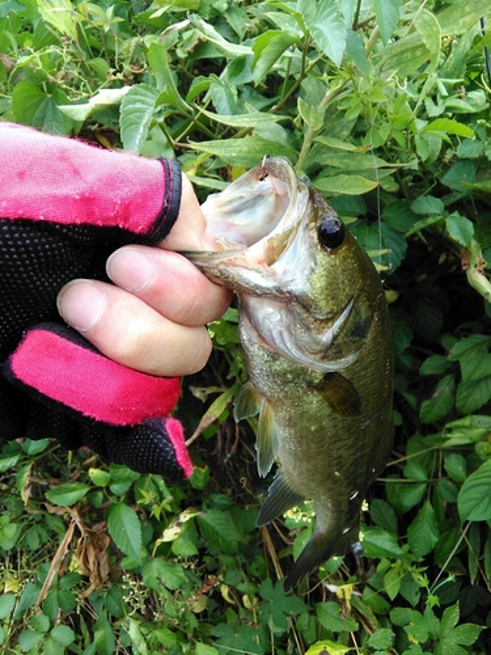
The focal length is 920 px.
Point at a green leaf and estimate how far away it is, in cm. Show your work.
Position in the image: (245, 149)
Edge pixels: (191, 147), (296, 153)
Apparent size = √((296 − 191)² + (153 − 147)²) = 105 px
Physical size ≈ 4.0 cm
Depth = focal length × physical size / apparent size = 920 × 4.0 / 105 = 35.0 cm
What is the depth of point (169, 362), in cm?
29.7
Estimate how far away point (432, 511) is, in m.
0.424
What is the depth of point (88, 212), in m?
0.274
